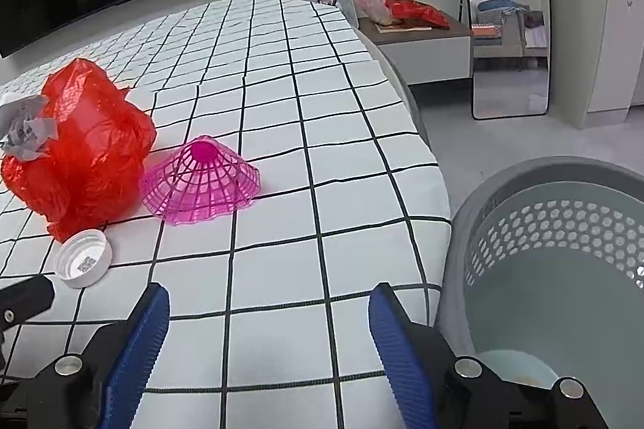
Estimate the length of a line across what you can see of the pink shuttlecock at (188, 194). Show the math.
True span: about 6.9 cm
Edges: (158, 216), (241, 158)
Apparent span = sqrt((241 - 158)^2 + (216 - 158)^2) = 101 px
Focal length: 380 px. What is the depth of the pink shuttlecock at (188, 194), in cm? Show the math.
Depth = focal length * true span / apparent span = 380 * 6.9 / 101 = 26.0 cm
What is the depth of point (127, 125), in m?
0.239
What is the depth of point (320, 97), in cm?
30.1
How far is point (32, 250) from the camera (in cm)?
24.3
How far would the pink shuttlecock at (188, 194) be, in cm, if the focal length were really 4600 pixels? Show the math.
Depth = focal length * true span / apparent span = 4600 * 6.9 / 101 = 314.3 cm
